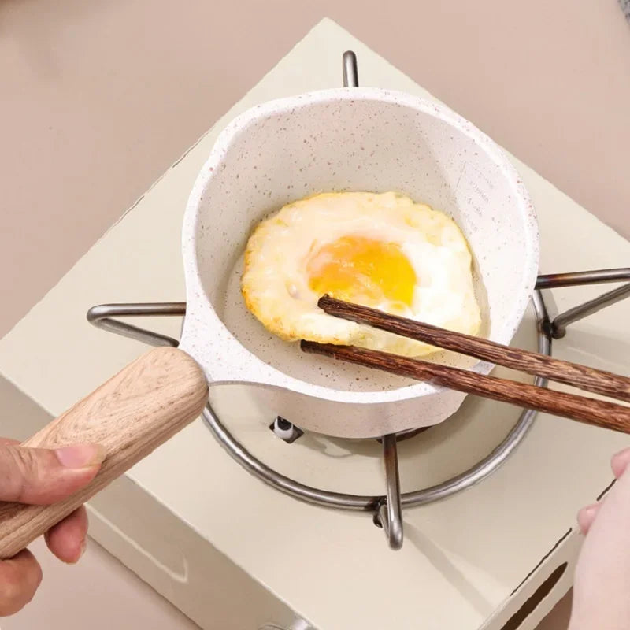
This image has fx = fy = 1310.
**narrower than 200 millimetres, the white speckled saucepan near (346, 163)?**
yes

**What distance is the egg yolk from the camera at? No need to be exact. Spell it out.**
five hundred twenty-four millimetres

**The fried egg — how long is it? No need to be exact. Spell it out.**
eighty-nine millimetres

